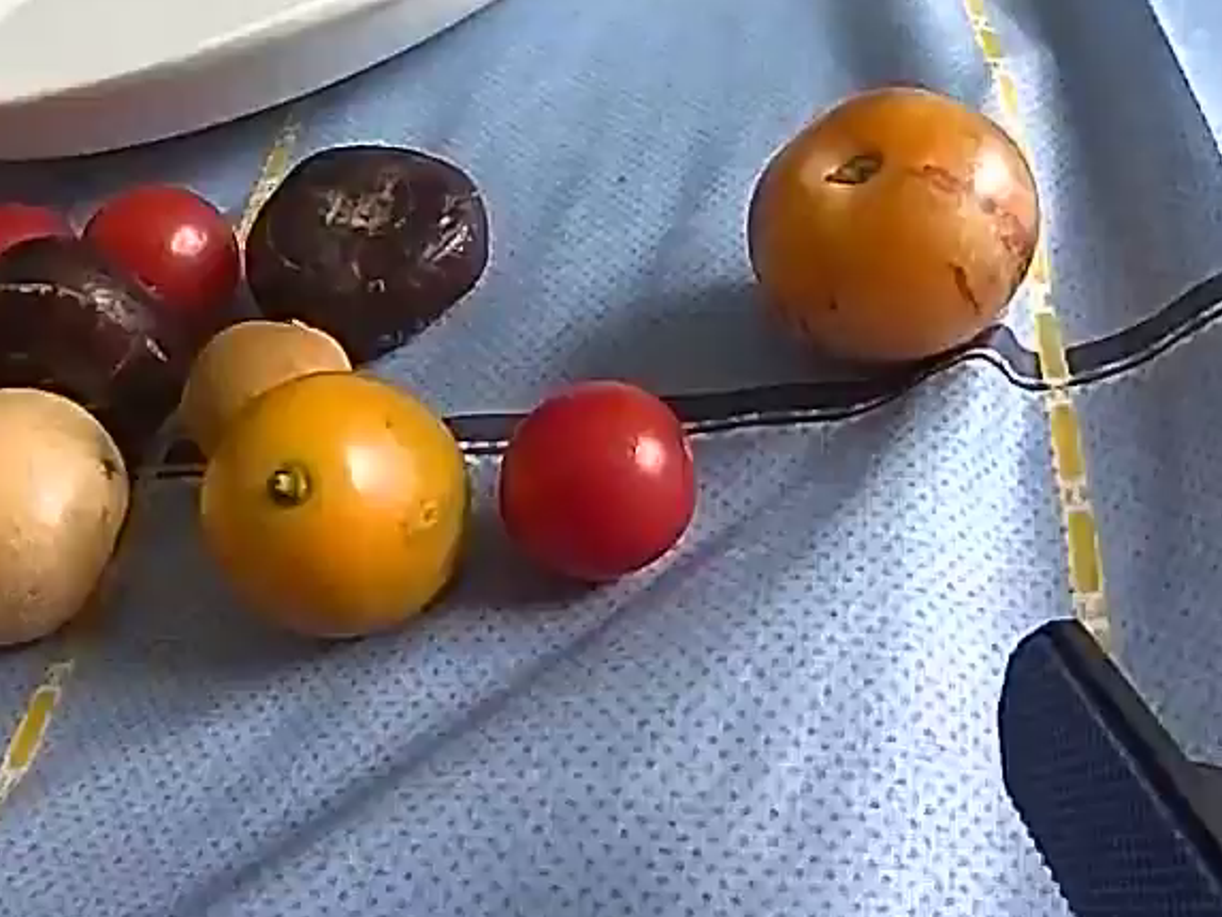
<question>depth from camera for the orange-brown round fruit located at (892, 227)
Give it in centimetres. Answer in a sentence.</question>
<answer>The estimated depth of the orange-brown round fruit located at (892, 227) from the camera is 18 cm.</answer>
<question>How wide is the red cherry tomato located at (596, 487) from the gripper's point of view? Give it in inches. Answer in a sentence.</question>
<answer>To fit around the red cherry tomato located at (596, 487), the fingers should spread 1 in.</answer>
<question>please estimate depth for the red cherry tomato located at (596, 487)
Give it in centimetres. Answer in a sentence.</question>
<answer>The red cherry tomato located at (596, 487) sits 17 cm from the camera.</answer>
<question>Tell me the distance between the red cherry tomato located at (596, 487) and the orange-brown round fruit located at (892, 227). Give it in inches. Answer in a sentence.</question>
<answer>A straight line from the red cherry tomato located at (596, 487) to the orange-brown round fruit located at (892, 227) would be 2 in long.</answer>
